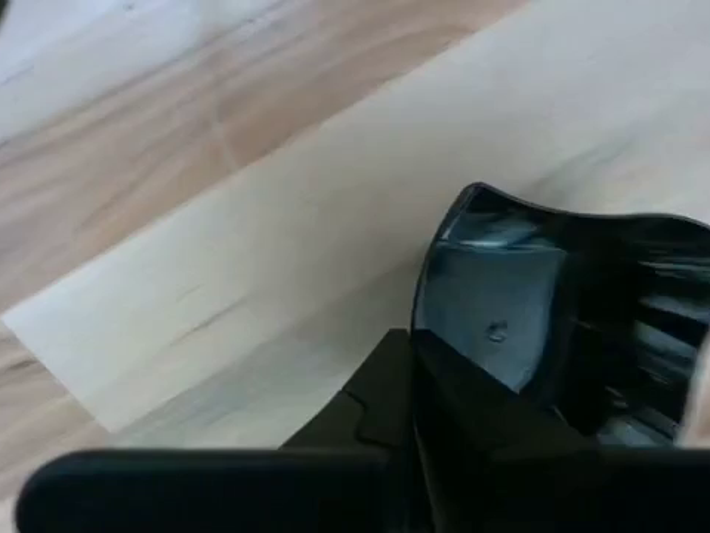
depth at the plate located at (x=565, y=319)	5.3in
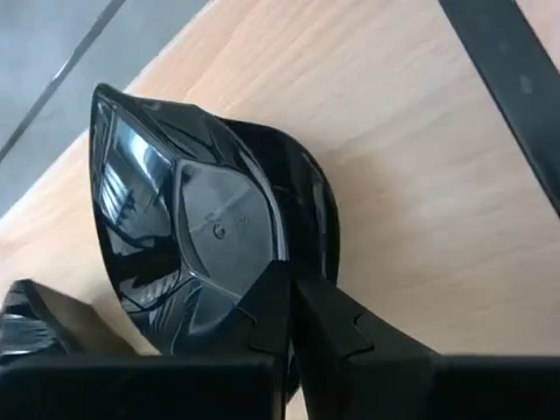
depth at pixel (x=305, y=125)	5.5in
